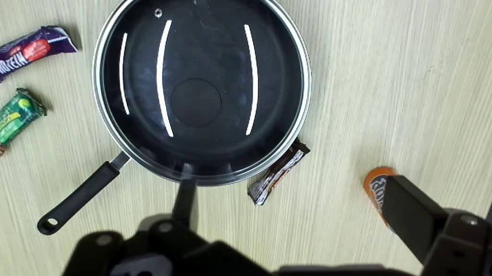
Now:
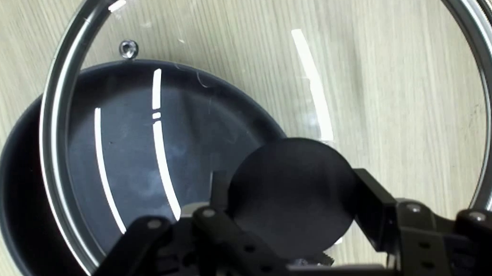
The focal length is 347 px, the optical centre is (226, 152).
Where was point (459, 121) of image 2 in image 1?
[419, 73]
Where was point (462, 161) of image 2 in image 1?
[412, 102]
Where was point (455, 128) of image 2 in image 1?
[414, 77]
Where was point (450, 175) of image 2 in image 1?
[402, 110]
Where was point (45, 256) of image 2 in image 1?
[113, 102]
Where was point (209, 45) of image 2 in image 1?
out of view
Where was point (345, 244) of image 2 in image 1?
[320, 144]
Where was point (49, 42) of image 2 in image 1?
out of view
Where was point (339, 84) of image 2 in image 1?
[348, 26]
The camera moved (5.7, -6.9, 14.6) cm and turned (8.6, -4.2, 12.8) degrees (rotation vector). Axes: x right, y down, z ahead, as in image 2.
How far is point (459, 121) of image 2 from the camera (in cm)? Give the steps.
Same point in image 1: (419, 73)
Lens distortion: small
With the camera's turn undone = (419, 73) rotated by (-8.6, 4.2, -12.8) degrees = (429, 80)
Shift in y = 80 − 121 = -41 px
Pixels from centre = 80 − 152 = -72 px
Depth = (focal length × move down − pixels from centre × move ahead) ÷ shift = (347 × (-6.9) − (-72) × 14.6) ÷ (-41) = (-2394.3 − (-1051.2)) ÷ (-41) = -1343.1 ÷ (-41) = 32.8 cm
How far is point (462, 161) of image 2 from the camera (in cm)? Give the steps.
Same point in image 1: (412, 102)
Lens distortion: small
With the camera's turn undone = (412, 102) rotated by (-8.6, 4.2, -12.8) degrees = (431, 109)
Shift in y = 109 − 161 = -52 px
Pixels from centre = 109 − 152 = -43 px
Depth = (focal length × move down − pixels from centre × move ahead) ÷ shift = (347 × (-6.9) − (-43) × 14.6) ÷ (-52) = (-2394.3 − (-627.8)) ÷ (-52) = -1766.5 ÷ (-52) = 34.0 cm
